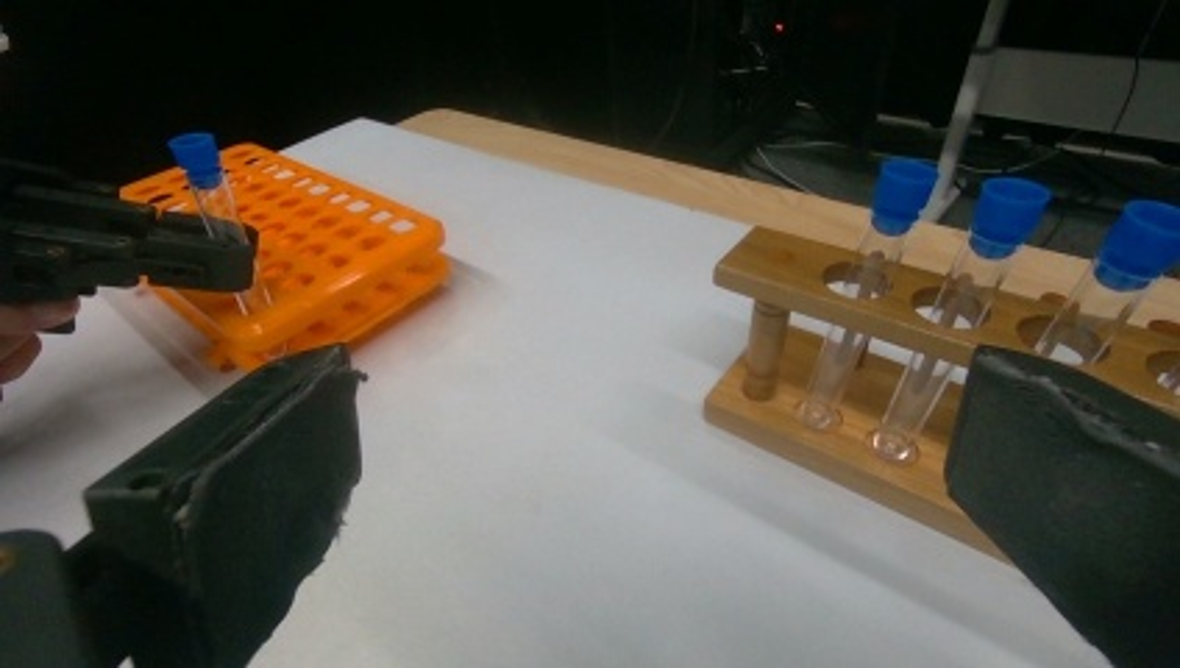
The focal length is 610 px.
Query: If someone blew on the blue cap @ (908, 176) from the side facing away from the middle of the photo, which way would it drift in the image, right or left? Answer in JSON.
Result: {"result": "left"}
Query: Turning the photo upside down by spinning it 180 degrees, on which side would the test tube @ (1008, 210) appear, right or left? Answer in JSON.
Result: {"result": "left"}
